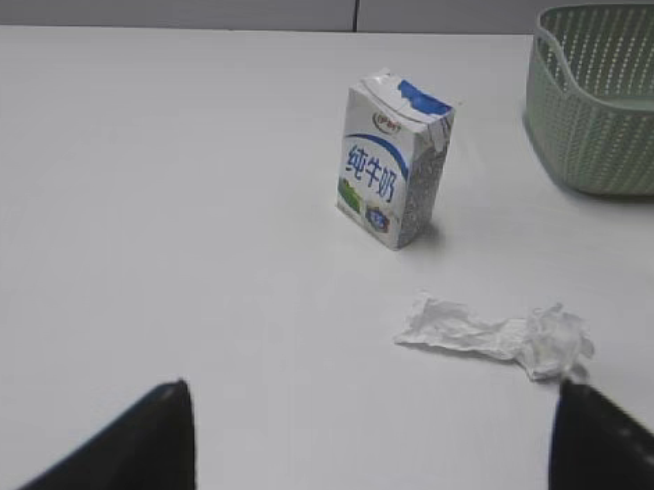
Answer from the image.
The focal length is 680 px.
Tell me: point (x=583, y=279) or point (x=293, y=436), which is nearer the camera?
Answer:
point (x=293, y=436)
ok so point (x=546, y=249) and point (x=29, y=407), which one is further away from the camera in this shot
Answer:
point (x=546, y=249)
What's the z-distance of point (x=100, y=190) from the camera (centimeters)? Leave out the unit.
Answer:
49.1
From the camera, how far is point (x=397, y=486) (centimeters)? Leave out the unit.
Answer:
33.7
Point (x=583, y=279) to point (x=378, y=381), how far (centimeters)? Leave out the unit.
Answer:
16.3
